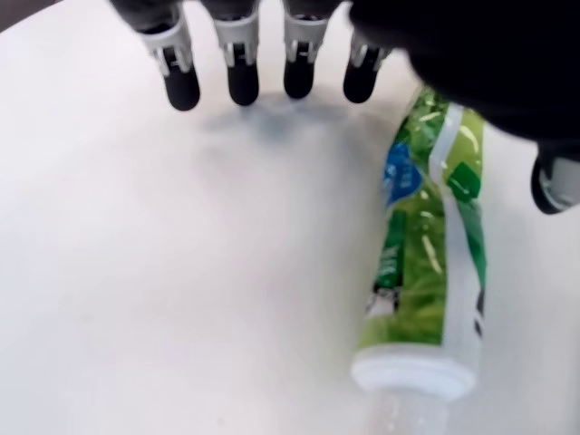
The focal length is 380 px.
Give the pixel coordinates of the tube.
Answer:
(428, 256)

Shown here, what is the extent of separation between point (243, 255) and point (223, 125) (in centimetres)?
6.2

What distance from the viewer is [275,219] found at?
0.451 feet

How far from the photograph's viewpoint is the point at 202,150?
153 millimetres

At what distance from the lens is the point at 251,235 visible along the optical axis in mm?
134

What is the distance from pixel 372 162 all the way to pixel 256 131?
0.050 metres

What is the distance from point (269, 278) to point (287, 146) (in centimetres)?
5.7

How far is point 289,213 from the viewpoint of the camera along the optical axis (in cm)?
13.9

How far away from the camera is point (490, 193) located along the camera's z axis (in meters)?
0.144

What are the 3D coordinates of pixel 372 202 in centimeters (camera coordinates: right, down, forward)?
(3.2, -0.6, 14.2)

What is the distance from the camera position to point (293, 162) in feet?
0.494

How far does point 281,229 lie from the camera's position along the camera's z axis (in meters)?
0.136

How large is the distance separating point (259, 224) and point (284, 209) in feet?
0.035

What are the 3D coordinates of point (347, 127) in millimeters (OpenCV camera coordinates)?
(26, -40, 161)

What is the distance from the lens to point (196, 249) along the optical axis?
131 millimetres
